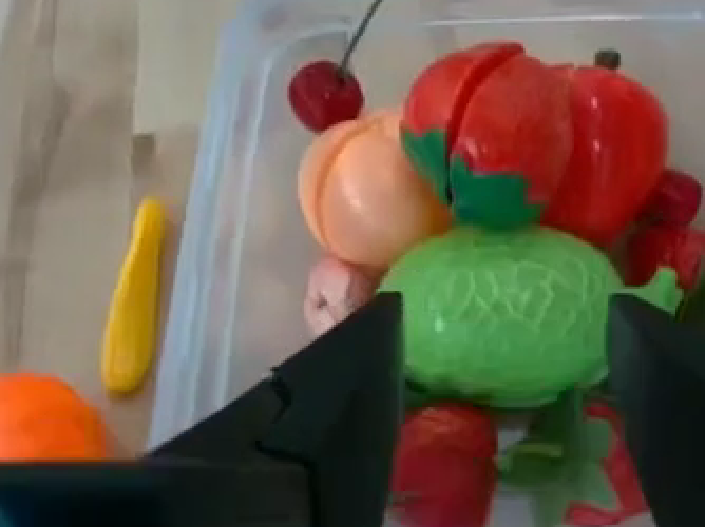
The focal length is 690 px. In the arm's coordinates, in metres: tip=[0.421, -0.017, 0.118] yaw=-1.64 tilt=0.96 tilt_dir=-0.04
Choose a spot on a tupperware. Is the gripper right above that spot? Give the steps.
Tupperware: at (243, 218)
Spot straight below the gripper: (498, 455)
Error right in the image ≈ -0.086 m
Error up in the image ≈ 0.087 m
Image right, in the arm's axes = (cos(yaw), sin(yaw)) = (cos(-1.64), sin(-1.64)) = (-0.069, -0.998)
Image up, in the arm's axes = (-sin(yaw), cos(yaw)) = (0.998, -0.069)
Move = error right × image right + error up × image up = -0.086 × (-0.069, -0.998) + 0.087 × (0.998, -0.069) = (0.093, 0.080) m
Goal = tip + move = (0.421, -0.017) + (0.093, 0.080) = (0.514, 0.063) m
Distance to move = √(0.093² + 0.080²) = 0.123 m
Lined up (within 0.02 m)? 0.123 ≥ 0.02, so no
